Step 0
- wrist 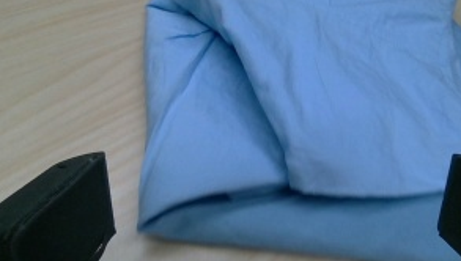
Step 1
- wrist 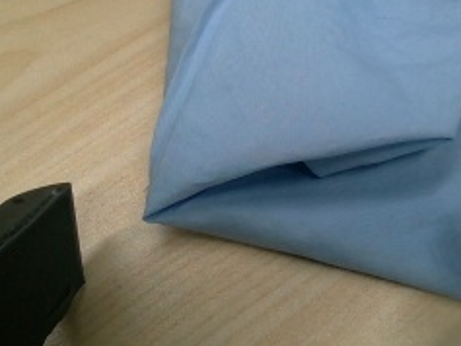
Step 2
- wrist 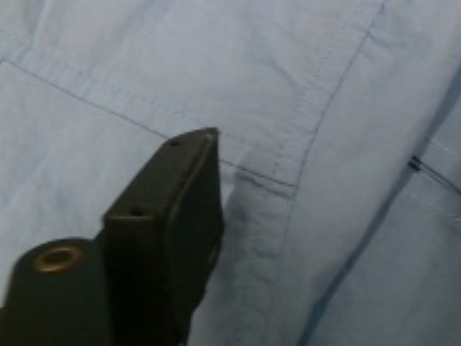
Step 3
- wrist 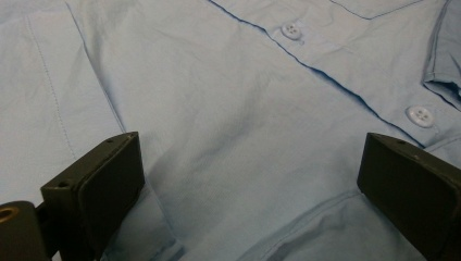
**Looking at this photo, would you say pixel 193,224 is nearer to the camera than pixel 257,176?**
Yes.

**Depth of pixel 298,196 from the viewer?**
4.1 inches.

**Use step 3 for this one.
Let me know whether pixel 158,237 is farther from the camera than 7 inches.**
No.

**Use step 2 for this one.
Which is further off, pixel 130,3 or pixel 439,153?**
Pixel 130,3.

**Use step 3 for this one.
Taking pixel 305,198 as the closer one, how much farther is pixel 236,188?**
0.9 inches.

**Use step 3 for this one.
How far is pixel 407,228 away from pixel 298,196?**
1.6 inches.

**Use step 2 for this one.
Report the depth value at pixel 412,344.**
3.4 inches.

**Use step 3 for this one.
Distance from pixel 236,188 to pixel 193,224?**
1.2 inches.

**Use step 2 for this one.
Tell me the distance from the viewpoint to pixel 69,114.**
4.8 inches.

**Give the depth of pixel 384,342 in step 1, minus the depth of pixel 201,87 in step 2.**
-1.0 inches.

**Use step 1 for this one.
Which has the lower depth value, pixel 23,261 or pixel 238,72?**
Pixel 23,261.

